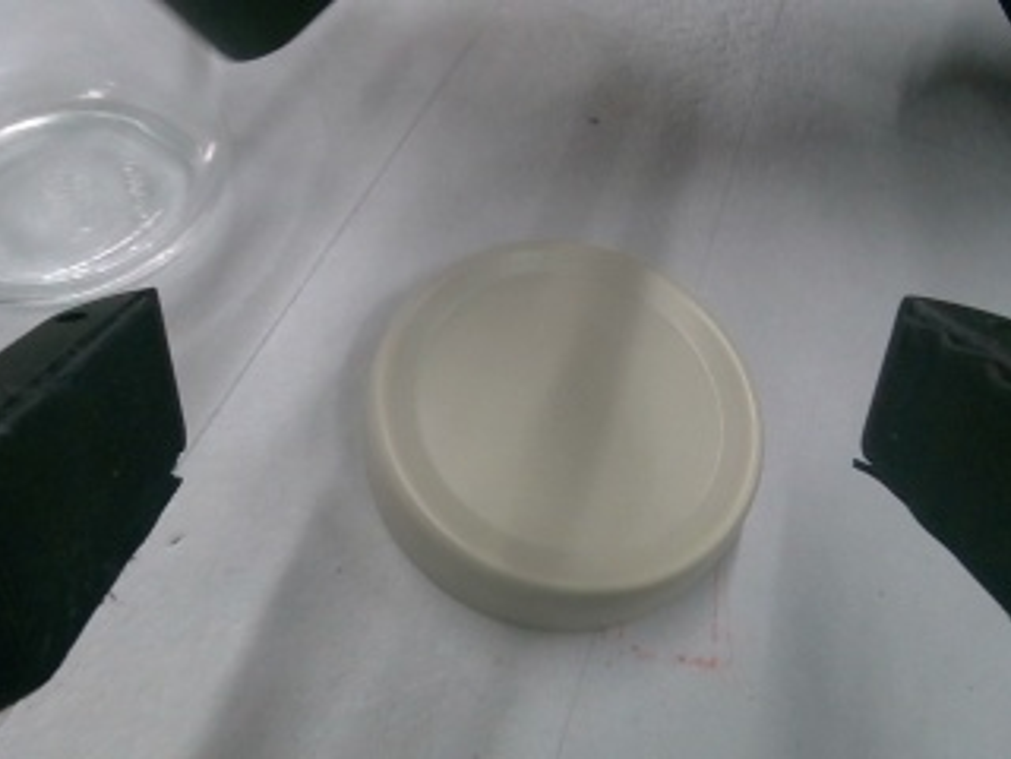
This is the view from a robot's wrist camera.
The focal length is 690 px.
Can the hand, opened 1 inch, get around the cream lid at pixel (x=567, y=431)?
1. No 2. Yes
1
how far away is the cream lid at pixel (x=567, y=431) from the camera in this shot
1. 9.4 inches 2. 5.4 inches
2
